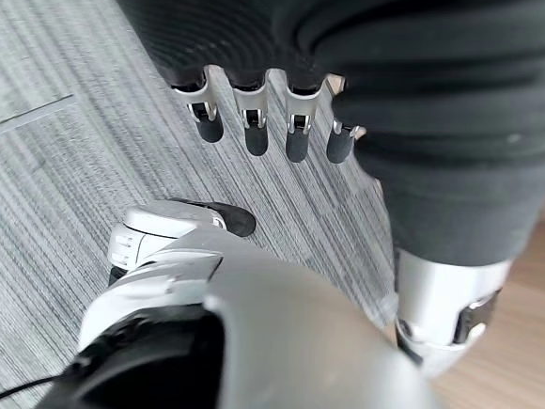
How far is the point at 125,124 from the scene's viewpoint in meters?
0.541

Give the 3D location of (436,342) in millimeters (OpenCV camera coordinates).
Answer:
(42, 36, 73)

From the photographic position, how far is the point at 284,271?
0.362 feet

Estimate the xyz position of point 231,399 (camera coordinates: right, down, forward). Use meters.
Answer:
(-0.010, 0.045, 0.066)

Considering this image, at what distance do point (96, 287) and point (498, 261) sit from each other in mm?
590

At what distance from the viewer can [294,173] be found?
2.144 feet

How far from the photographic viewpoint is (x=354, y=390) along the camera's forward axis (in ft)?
0.221

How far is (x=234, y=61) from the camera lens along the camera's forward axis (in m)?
0.083

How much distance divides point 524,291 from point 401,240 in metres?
0.734

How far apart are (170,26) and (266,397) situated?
0.092 m

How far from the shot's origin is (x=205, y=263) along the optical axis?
129mm

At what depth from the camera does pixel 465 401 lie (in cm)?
48.3

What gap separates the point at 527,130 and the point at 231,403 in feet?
0.256

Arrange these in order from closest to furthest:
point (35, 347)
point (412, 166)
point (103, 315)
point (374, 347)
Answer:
point (412, 166) → point (374, 347) → point (103, 315) → point (35, 347)

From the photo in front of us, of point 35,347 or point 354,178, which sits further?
point 354,178

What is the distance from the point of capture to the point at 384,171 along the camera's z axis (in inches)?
2.47

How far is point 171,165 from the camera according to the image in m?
0.564

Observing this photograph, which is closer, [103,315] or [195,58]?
[195,58]

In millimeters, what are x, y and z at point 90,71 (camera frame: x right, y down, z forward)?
(-313, -227, 526)

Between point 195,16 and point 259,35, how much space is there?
0.049ft

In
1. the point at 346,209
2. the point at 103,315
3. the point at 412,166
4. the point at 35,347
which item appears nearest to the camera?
the point at 412,166

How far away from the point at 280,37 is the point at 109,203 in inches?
21.45
